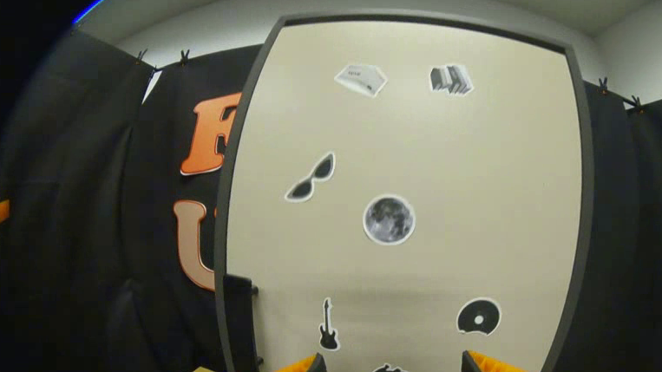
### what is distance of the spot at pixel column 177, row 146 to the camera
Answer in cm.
110.9 centimeters

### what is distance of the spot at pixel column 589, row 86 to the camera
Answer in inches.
29.0 inches

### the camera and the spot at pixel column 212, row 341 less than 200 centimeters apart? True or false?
True

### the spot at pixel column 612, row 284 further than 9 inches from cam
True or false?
True

